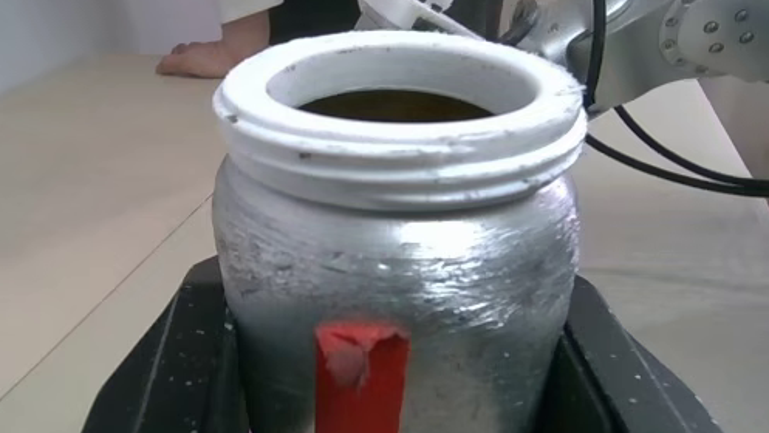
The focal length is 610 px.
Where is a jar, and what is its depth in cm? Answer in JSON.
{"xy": [421, 235], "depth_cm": 5.8}
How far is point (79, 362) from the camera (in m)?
0.317
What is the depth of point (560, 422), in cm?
7.2
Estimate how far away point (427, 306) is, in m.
0.060
